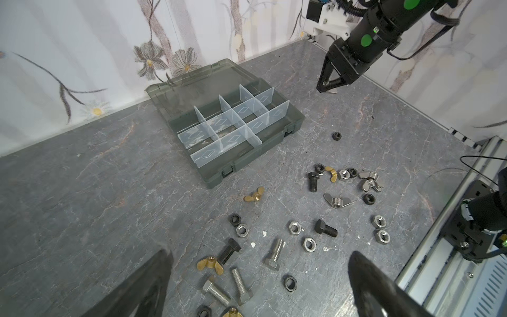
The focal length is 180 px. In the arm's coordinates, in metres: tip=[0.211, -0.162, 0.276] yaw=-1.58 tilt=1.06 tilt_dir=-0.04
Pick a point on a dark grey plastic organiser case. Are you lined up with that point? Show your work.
Dark grey plastic organiser case: pixel (228, 115)
Where the gripper would land, going straight down: (250, 276)
Error right in the picture ≈ -0.063 m
Error up in the picture ≈ 0.328 m
Picture right, in the arm's axes = (cos(yaw), sin(yaw)) = (cos(-1.58), sin(-1.58)) = (-0.009, -1.000)
Picture up, in the arm's axes = (-sin(yaw), cos(yaw)) = (1.000, -0.009)
Move = error right · picture right + error up · picture up = -0.063 · (-0.009, -1.000) + 0.328 · (1.000, -0.009) = (0.329, 0.060) m
Goal = tip + move = (0.211, -0.162) + (0.329, 0.060) = (0.540, -0.102) m
Length of the move = √(0.329² + 0.060²) = 0.334 m
Lined up (within 0.02 m)? 0.334 ≥ 0.02, so no
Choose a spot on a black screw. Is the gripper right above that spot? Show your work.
Black screw: pixel (321, 227)
Where the gripper would land, going straight down: (250, 276)
Error right in the picture ≈ 0.139 m
Error up in the picture ≈ 0.075 m
Picture right, in the arm's axes = (cos(yaw), sin(yaw)) = (cos(-1.58), sin(-1.58)) = (-0.009, -1.000)
Picture up, in the arm's axes = (-sin(yaw), cos(yaw)) = (1.000, -0.009)
Move = error right · picture right + error up · picture up = 0.139 · (-0.009, -1.000) + 0.075 · (1.000, -0.009) = (0.074, -0.140) m
Goal = tip + move = (0.211, -0.162) + (0.074, -0.140) = (0.285, -0.302) m
Length of the move = √(0.074² + (-0.140)²) = 0.158 m
Lined up (within 0.02 m)? 0.158 ≥ 0.02, so no
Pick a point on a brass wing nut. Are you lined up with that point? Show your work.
Brass wing nut: pixel (210, 263)
Where the gripper would land, going straight down: (250, 276)
Error right in the picture ≈ -0.071 m
Error up in the picture ≈ 0.018 m
Picture right, in the arm's axes = (cos(yaw), sin(yaw)) = (cos(-1.58), sin(-1.58)) = (-0.009, -1.000)
Picture up, in the arm's axes = (-sin(yaw), cos(yaw)) = (1.000, -0.009)
Move = error right · picture right + error up · picture up = -0.071 · (-0.009, -1.000) + 0.018 · (1.000, -0.009) = (0.019, 0.071) m
Goal = tip + move = (0.211, -0.162) + (0.019, 0.071) = (0.230, -0.091) m
Length of the move = √(0.019² + 0.071²) = 0.073 m
Lined up (within 0.02 m)? 0.073 ≥ 0.02, so no
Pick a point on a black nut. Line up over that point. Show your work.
Black nut: pixel (368, 198)
Where the gripper would land, going straight down: (250, 276)
Error right in the picture ≈ 0.273 m
Error up in the picture ≈ 0.140 m
Picture right, in the arm's axes = (cos(yaw), sin(yaw)) = (cos(-1.58), sin(-1.58)) = (-0.009, -1.000)
Picture up, in the arm's axes = (-sin(yaw), cos(yaw)) = (1.000, -0.009)
Move = error right · picture right + error up · picture up = 0.273 · (-0.009, -1.000) + 0.140 · (1.000, -0.009) = (0.138, -0.274) m
Goal = tip + move = (0.211, -0.162) + (0.138, -0.274) = (0.349, -0.436) m
Length of the move = √(0.138² + (-0.274)²) = 0.307 m
Already lined up (within 0.02 m)? 0.307 ≥ 0.02, so no
